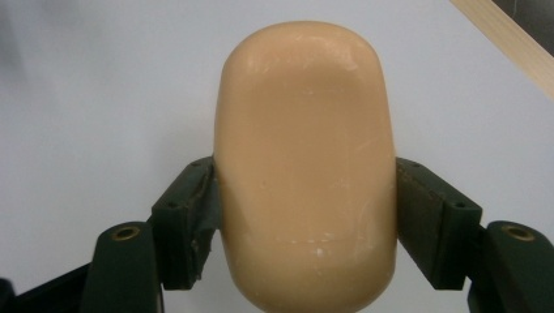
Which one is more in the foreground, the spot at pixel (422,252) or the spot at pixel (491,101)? The spot at pixel (422,252).
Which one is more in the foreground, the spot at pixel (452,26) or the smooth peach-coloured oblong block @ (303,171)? The smooth peach-coloured oblong block @ (303,171).
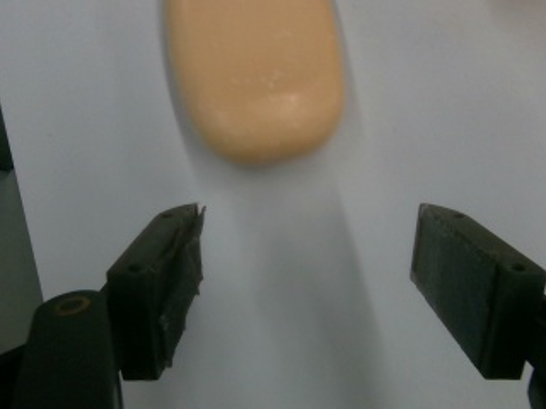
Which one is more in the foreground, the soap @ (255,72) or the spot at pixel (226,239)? The soap @ (255,72).
